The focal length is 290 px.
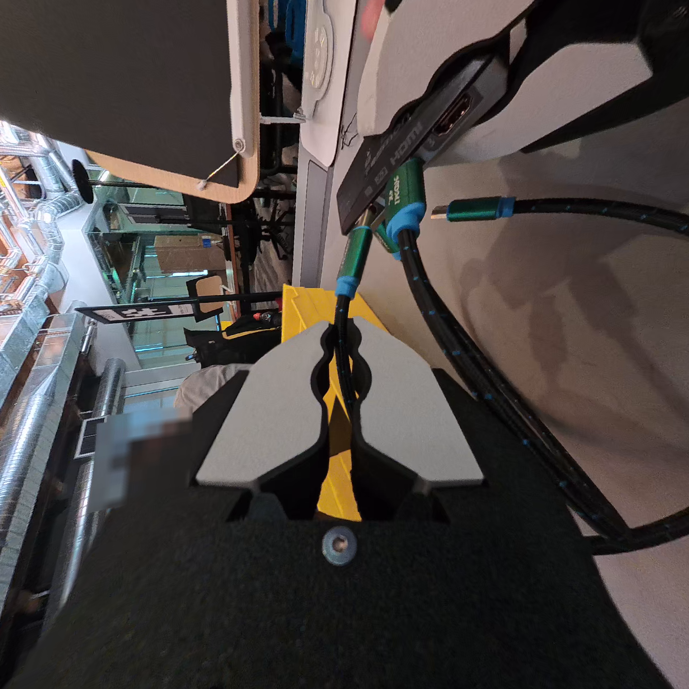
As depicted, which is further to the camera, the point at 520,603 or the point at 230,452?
the point at 230,452

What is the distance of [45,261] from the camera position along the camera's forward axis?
385.9cm

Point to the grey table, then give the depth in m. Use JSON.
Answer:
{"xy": [559, 335], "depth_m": 0.175}

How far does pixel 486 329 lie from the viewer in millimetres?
222

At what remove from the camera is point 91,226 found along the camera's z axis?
4.617 m

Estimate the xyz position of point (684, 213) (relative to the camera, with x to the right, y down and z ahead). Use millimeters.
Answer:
(144, -56, 123)

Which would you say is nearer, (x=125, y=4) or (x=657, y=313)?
(x=657, y=313)

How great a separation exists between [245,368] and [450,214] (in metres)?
1.029

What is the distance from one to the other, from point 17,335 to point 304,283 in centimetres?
427.3

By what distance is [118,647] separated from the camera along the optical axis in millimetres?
39

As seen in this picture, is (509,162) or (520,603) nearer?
(520,603)

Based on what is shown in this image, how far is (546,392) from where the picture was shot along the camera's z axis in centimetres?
18.7

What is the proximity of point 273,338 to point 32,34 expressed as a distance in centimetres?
109.3

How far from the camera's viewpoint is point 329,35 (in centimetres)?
36.1

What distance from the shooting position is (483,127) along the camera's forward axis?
0.112 meters

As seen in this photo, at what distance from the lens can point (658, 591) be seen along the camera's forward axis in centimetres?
14.9

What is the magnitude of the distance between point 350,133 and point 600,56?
343 millimetres

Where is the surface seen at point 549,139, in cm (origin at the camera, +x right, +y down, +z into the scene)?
(7.8, -7.8, 11.1)
